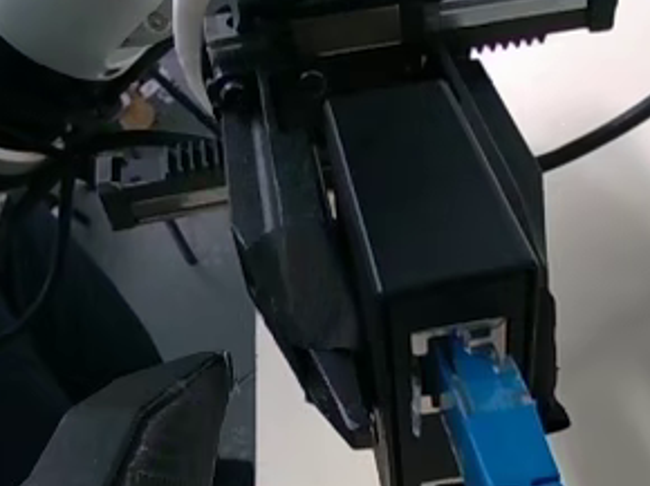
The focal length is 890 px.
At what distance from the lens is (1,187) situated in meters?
0.29

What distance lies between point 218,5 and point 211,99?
27 millimetres

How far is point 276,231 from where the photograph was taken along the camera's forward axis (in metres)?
0.13

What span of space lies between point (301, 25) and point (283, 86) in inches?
0.45

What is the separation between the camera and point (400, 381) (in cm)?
11.4

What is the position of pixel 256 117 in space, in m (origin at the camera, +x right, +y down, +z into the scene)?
(-0.011, -0.020, 0.145)

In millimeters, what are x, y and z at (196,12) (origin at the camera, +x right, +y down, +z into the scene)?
(-24, -44, 176)

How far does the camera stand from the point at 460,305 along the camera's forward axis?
0.358 ft

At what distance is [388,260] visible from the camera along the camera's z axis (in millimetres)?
109

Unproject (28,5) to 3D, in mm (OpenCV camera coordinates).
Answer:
(-75, -60, 236)

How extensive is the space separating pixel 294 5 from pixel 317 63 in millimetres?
10

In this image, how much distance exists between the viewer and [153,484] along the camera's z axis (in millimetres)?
77

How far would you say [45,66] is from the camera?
0.25 m

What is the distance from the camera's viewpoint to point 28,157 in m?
0.28

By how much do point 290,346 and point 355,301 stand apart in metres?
0.02

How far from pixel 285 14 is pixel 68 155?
0.16 meters

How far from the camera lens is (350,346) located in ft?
0.39

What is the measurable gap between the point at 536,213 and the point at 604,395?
128 mm
